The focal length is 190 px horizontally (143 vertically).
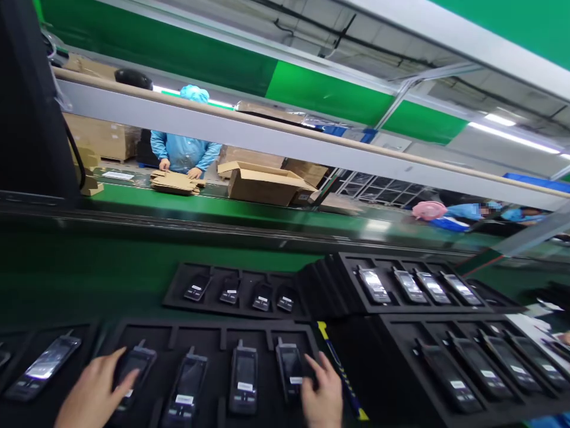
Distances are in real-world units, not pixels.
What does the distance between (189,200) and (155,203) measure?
26.3 centimetres

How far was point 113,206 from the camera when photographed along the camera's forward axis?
987 mm

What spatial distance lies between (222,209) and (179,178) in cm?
48.4

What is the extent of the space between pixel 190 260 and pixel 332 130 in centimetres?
106.1

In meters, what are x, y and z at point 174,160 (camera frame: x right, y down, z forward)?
(-0.931, -0.606, 1.417)

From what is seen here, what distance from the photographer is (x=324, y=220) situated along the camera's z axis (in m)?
2.011

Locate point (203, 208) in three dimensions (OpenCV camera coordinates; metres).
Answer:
(-0.650, -0.056, 1.414)

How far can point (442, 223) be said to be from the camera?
295.1cm

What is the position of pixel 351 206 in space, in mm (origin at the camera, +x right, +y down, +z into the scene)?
(570, -86, 1906)

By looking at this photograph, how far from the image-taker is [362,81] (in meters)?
1.153

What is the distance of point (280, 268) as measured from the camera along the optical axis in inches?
33.84

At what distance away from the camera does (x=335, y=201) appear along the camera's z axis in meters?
1.837

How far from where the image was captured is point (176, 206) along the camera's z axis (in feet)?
4.315

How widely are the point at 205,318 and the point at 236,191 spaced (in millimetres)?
1088

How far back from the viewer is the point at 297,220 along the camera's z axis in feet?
5.951

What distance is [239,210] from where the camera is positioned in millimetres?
1528
